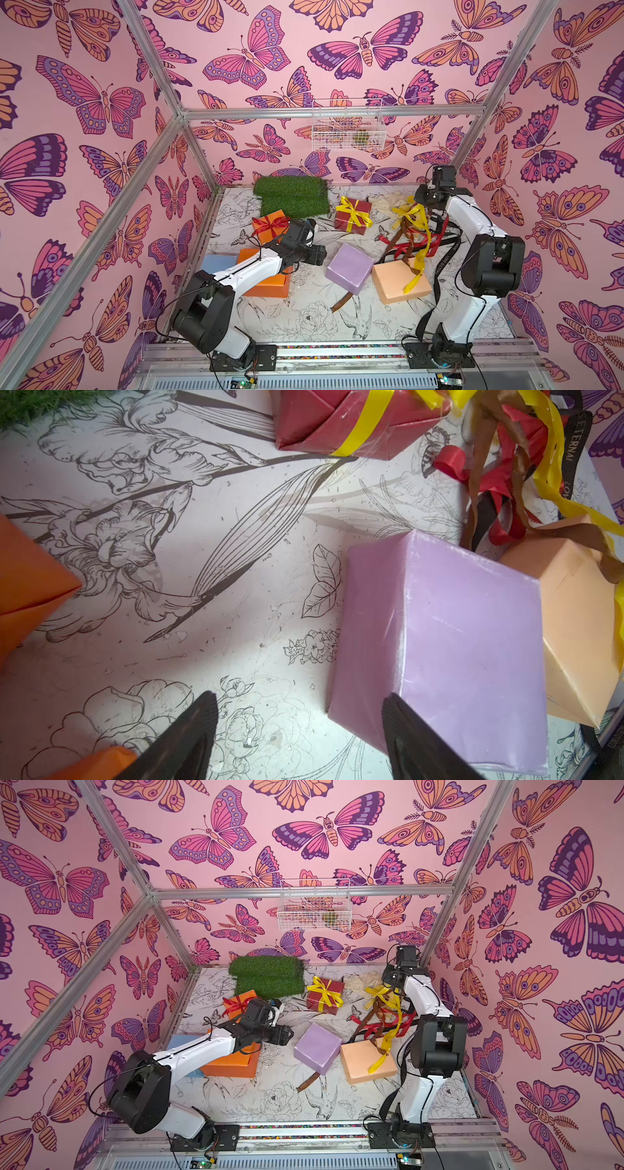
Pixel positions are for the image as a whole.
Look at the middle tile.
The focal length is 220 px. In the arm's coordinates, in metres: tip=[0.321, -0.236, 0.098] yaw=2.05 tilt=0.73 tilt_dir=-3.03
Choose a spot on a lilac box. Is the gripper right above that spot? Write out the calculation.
Lilac box: at (456, 642)
Going straight down, the gripper lands at: (269, 670)
Gap right in the image ≈ 0.107 m
Gap up in the image ≈ 0.021 m
Image right, in the arm's axes = (cos(yaw), sin(yaw)) = (cos(2.05), sin(2.05)) = (-0.461, 0.887)
Image up, in the arm's axes = (-sin(yaw), cos(yaw)) = (-0.887, -0.461)
Move = gap right * image right + gap up * image up = 0.107 * (-0.461, 0.887) + 0.021 * (-0.887, -0.461) = (-0.068, 0.085) m
Target = tip + move = (0.321, -0.236) + (-0.068, 0.085) = (0.253, -0.151) m
Length of the move = sqrt((-0.068)^2 + 0.085^2) = 0.109 m
Lined up (within 0.02 m)? 0.109 >= 0.02, so no
